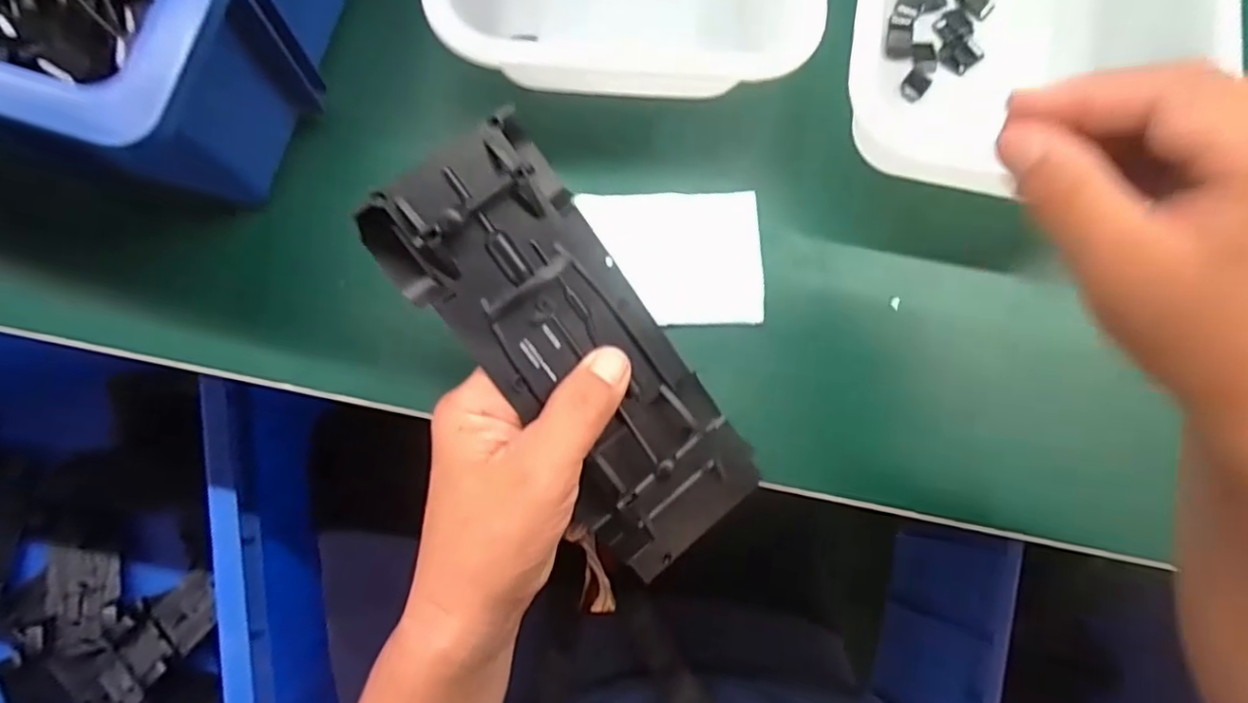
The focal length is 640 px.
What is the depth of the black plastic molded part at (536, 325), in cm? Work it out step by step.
Edges: (425, 160), (695, 542)
Actual size: about 19.3 cm
Size in the image = sqrt((695 - 425)^2 + (542 - 160)^2) = 468 px
Distance from the camera = focal length * actual size / size in the image = 640 * 19.3 / 468 = 26.4 cm
